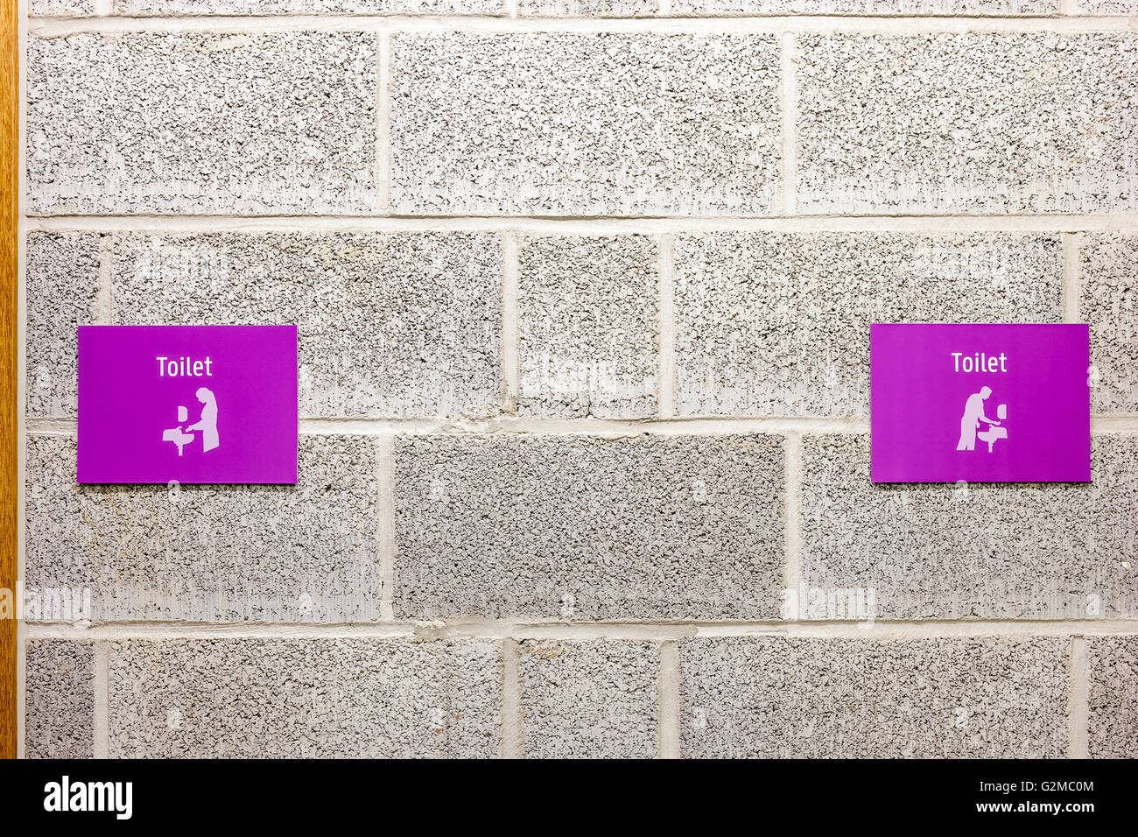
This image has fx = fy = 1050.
- Less than 30 inches between the lens and the purple sign with white text located at column 979, row 404? Answer yes or no.
= No.
- Less than 90 inches between the lens and the purple toilet sign located at column 188, row 404? Answer yes or no.
= Yes.
- Less than 100 inches between the lens and the concrete breeze block located at column 588, row 526? Answer yes or no.
= Yes.
- Less than 110 inches between the lens and the point at column 519, row 18? Answer yes or no.
= Yes.
- Less than 30 inches between the lens and the point at column 160, row 348? Answer yes or no.
= No.
- Less than 87 inches between the lens and the point at column 653, row 561? Answer yes or no.
= Yes.
